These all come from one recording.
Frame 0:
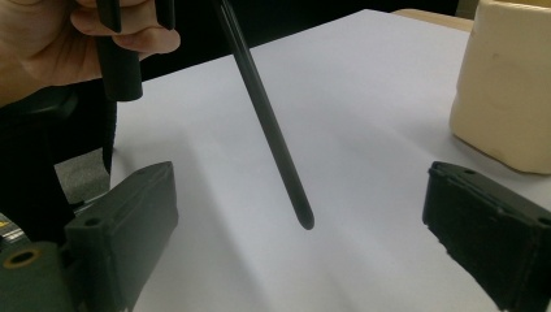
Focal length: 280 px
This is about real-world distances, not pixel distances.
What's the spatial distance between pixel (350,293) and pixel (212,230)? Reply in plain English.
My estimate is 4.3 in.
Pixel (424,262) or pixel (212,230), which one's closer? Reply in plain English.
Pixel (424,262), by the look of it.
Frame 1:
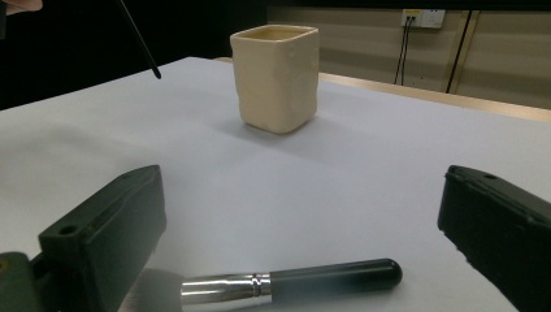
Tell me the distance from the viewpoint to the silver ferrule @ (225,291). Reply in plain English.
About 6.3 in.
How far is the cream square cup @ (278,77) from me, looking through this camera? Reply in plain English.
Somewhere near 11.5 in.
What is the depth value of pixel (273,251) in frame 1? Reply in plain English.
Around 7.9 in.
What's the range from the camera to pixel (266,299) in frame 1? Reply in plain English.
Maybe 6.4 in.
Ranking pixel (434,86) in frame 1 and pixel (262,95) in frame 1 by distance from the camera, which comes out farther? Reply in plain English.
Pixel (434,86) in frame 1 sits farther back.
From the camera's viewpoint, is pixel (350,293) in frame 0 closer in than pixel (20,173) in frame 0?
Yes.
